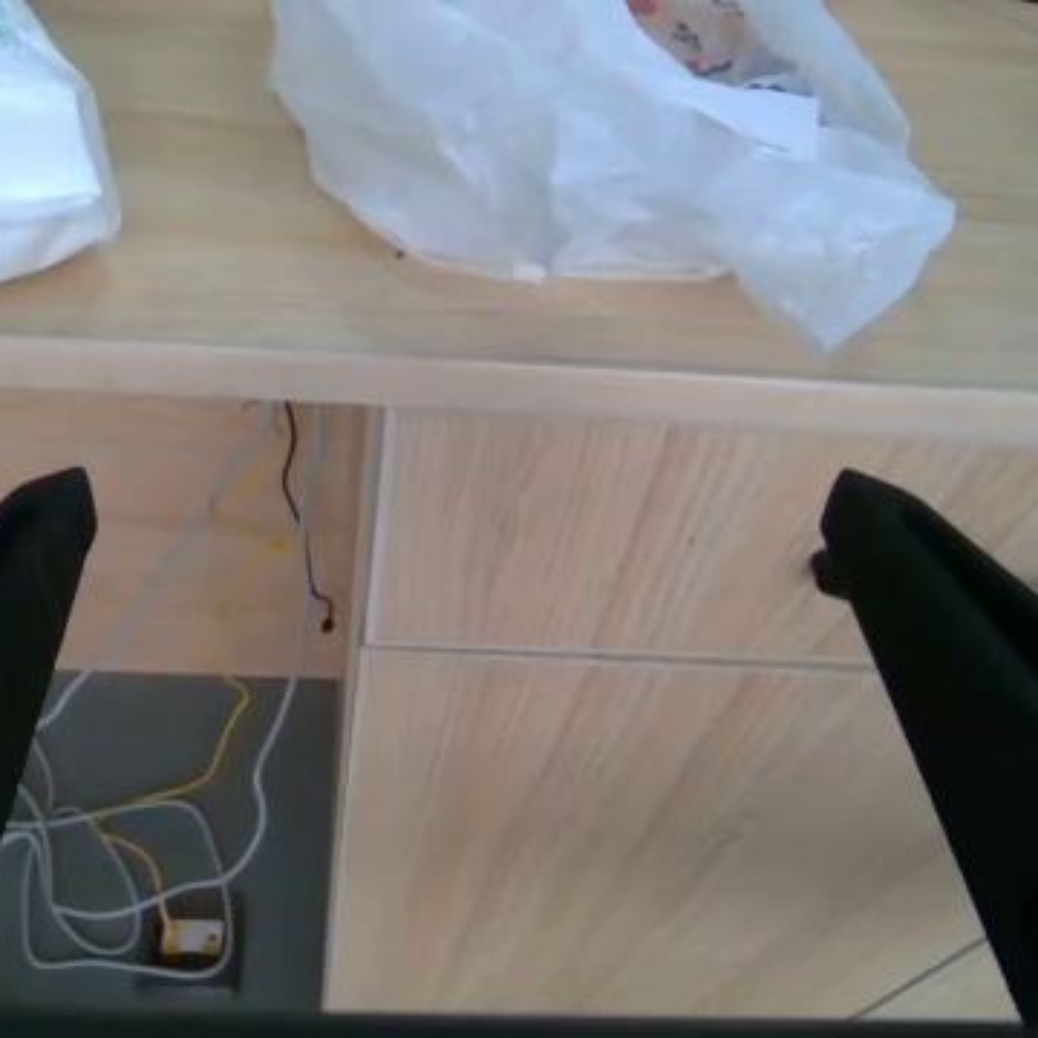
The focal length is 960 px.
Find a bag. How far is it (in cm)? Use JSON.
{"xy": [549, 145], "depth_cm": 23.4}
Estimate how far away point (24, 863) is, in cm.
114.0
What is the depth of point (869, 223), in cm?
24.9
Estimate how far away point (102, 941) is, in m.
1.089
